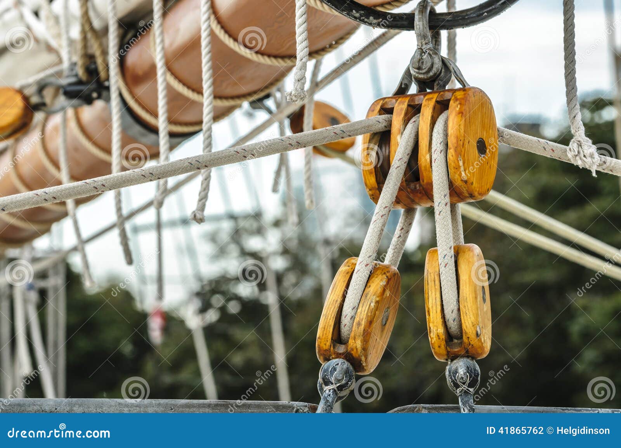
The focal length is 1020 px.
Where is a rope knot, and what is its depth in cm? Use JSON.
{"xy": [583, 153], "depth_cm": 109.7}
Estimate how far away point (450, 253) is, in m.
1.043
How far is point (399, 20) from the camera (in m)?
1.169
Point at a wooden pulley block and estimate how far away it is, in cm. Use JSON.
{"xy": [460, 151], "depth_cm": 104.5}
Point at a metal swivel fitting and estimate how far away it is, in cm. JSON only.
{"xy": [334, 383], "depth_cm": 101.6}
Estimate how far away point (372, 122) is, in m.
1.108
